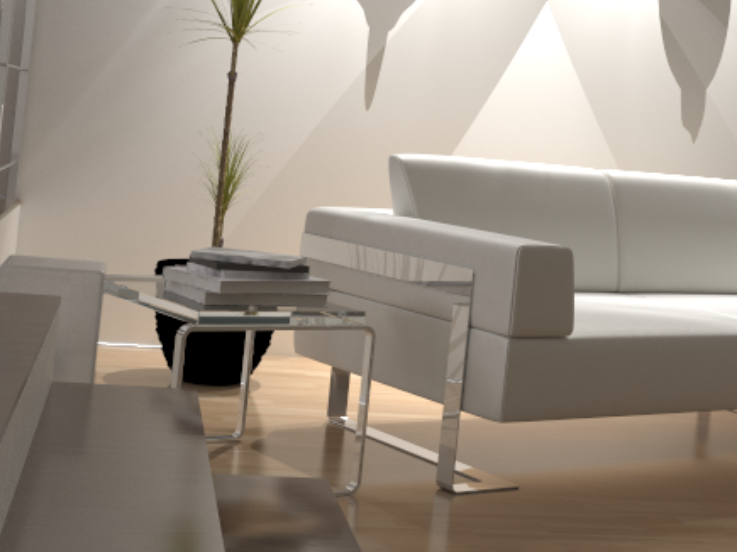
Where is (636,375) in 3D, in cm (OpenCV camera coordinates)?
(62, 23, 345)

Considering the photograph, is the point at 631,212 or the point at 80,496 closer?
the point at 80,496

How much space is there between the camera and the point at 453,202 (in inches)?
153

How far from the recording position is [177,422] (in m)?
2.45

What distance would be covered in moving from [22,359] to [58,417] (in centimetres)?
40

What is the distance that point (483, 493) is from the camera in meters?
3.42

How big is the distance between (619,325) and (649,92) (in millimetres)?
1889

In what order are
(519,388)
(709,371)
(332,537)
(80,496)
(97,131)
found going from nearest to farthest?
(80,496)
(332,537)
(519,388)
(709,371)
(97,131)

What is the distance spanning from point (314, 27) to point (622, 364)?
2.03m

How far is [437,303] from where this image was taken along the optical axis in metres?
3.45

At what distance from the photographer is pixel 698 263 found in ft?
14.4

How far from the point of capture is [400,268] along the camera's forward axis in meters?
3.57

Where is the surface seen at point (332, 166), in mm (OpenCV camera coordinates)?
(-118, -372, 5047)

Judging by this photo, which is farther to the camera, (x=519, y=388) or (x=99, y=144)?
(x=99, y=144)

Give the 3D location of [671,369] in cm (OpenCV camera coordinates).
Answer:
(72, 22, 351)

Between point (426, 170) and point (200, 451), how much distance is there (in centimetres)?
174

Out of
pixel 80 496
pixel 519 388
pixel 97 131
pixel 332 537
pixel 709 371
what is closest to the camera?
pixel 80 496

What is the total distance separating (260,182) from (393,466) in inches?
65.1

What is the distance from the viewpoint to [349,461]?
3630mm

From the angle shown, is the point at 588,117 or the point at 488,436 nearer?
the point at 488,436

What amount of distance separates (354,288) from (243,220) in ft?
4.47

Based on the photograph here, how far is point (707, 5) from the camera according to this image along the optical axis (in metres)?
5.17

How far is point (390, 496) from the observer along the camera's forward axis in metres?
3.32
